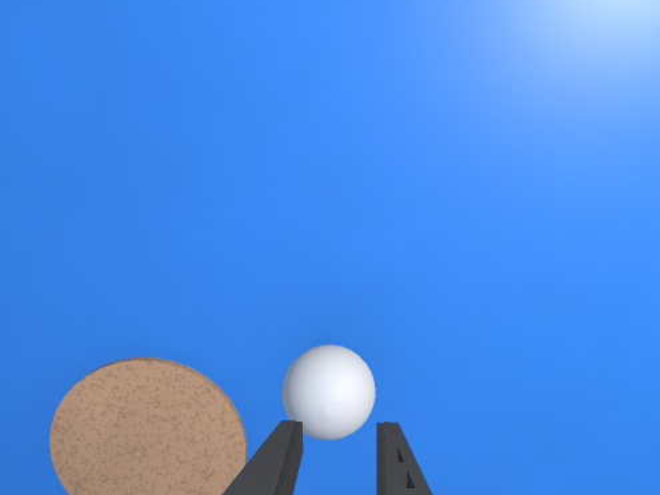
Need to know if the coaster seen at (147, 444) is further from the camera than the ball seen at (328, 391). yep
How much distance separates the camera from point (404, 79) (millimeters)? 224 millimeters
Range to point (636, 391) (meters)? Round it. 0.25 meters
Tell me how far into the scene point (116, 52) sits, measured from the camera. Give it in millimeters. 227 millimeters
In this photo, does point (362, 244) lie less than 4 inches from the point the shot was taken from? nope
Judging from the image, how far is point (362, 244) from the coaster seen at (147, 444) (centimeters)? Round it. 14 centimeters
